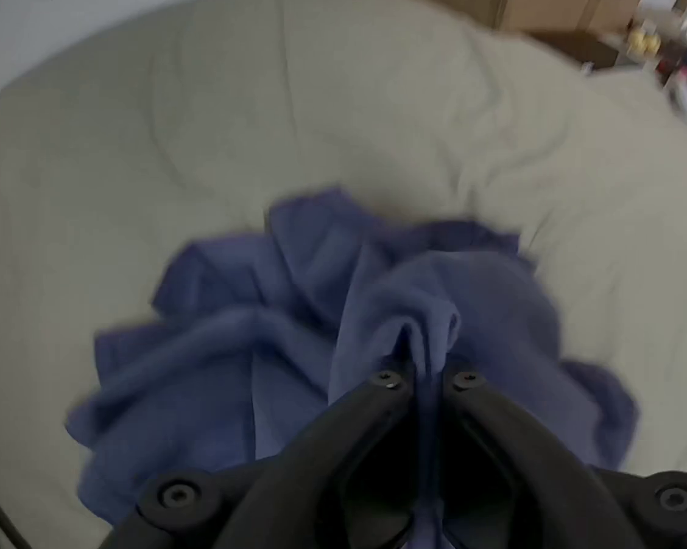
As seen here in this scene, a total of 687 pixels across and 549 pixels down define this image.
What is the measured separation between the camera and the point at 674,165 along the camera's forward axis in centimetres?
29.3

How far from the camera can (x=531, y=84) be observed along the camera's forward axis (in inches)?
14.80

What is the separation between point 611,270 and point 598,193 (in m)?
0.097

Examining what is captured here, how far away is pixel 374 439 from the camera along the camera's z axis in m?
0.076

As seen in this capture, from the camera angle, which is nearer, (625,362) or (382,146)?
(625,362)

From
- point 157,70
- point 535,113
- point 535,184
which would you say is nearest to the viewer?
point 535,184

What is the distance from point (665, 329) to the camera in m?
0.206

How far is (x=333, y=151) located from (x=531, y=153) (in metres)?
0.208

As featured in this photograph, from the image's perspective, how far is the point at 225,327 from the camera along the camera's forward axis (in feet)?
0.695

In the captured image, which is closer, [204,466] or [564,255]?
[204,466]

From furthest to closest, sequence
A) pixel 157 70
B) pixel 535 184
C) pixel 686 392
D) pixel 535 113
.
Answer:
1. pixel 157 70
2. pixel 535 113
3. pixel 535 184
4. pixel 686 392

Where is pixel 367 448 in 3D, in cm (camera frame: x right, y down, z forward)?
(0.3, 4.0, 7.4)

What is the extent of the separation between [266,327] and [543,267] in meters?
0.213

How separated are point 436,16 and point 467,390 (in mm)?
672

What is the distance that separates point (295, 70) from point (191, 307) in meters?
0.329

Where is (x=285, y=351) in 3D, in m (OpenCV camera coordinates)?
(-0.036, 0.046, 0.206)

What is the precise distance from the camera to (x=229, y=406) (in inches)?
7.85

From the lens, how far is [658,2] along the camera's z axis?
938 mm

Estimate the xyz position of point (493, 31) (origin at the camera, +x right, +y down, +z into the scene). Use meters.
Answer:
(0.255, -0.440, 0.473)

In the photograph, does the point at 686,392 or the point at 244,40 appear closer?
the point at 686,392

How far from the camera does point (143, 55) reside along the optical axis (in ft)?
1.543

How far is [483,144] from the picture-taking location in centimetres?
31.7

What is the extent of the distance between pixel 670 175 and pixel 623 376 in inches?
11.86
